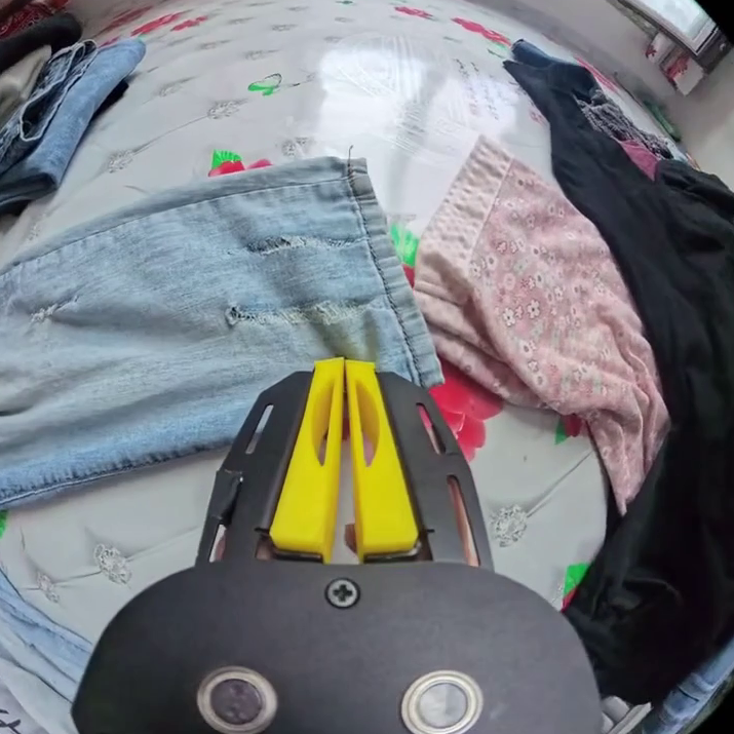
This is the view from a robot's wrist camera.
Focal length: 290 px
For this image, is the camera closer to the spot at x=129, y=563 or not, when compared with the spot at x=390, y=137? Write 1 for yes and 0 for no.
=> 1
depth of the spot at x=486, y=282
Measure in mm. Just the number.
=> 201
Could you work out the distance between the spot at x=129, y=563 and the spot at x=390, y=137 in mm? Just the number.
=> 438
How far from the camera would you say the spot at x=245, y=170 is in mm? Just the number.
=> 187
Estimate the distance that separates the spot at x=246, y=206 and the spot at x=245, y=170. Measure in mm. Just the number.
=> 38
